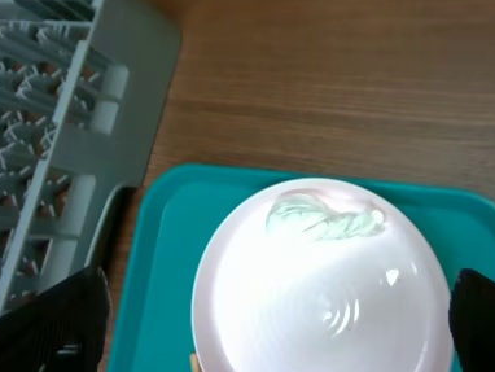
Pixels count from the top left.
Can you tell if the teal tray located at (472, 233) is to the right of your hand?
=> yep
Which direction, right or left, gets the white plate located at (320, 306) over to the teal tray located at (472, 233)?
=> right
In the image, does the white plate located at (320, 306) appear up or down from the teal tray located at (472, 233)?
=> down
